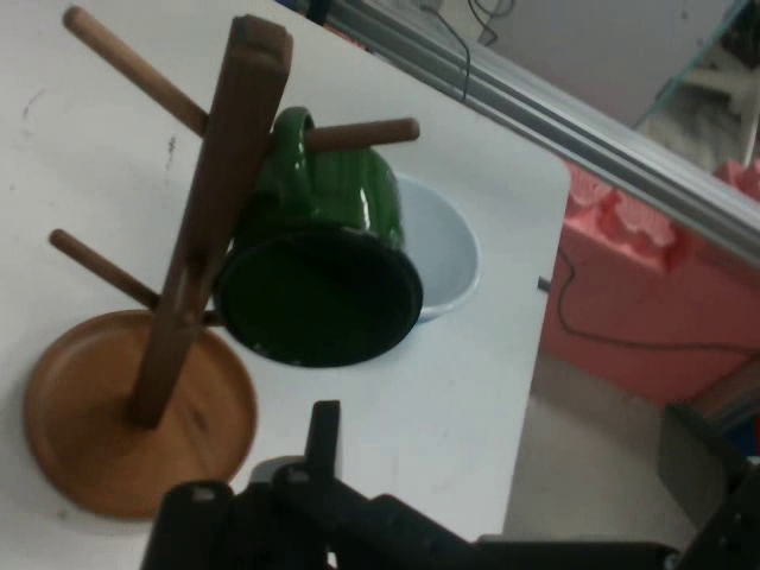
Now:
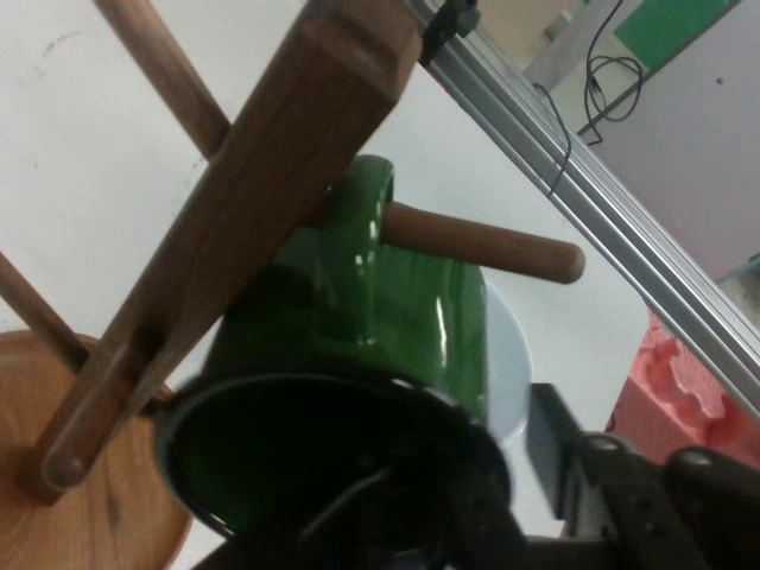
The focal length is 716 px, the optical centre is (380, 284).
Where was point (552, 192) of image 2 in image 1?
[466, 95]
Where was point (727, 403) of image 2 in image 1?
[675, 229]
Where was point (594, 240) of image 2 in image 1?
[512, 124]
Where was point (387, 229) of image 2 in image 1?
[310, 145]
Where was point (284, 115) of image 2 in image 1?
[234, 100]
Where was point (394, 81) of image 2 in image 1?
[283, 64]
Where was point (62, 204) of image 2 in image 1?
[80, 224]
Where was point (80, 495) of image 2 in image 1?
[173, 417]
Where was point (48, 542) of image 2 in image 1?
[164, 452]
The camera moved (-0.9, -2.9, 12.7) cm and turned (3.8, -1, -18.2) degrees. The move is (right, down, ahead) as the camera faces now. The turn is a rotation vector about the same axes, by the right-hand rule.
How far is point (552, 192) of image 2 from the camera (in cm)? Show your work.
Same point in image 1: (466, 95)
Lens distortion: small
Without the rotation = (466, 95) rotated by (-3.8, 1, 18.2) degrees = (524, 181)
Parallax in x = 524 − 552 = -28 px
Pixels from centre = 524 − 380 = 144 px
Depth = (focal length × move right − pixels from centre × move ahead) / parallax = (716 × (-0.9) − 144 × 12.7) / (-28) = (-644.4 − 1828.8) / (-28) = -2473.2 / (-28) = 88.3 cm
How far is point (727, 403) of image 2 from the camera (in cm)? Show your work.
Same point in image 1: (675, 229)
Lens distortion: small
Without the rotation = (675, 229) rotated by (-3.8, 1, 18.2) degrees = (685, 373)
Parallax in x = 685 − 727 = -42 px
Pixels from centre = 685 − 380 = 305 px
Depth = (focal length × move right − pixels from centre × move ahead) / parallax = (716 × (-0.9) − 305 × 12.7) / (-42) = (-644.4 − 3873.5) / (-42) = -4517.9 / (-42) = 107.6 cm
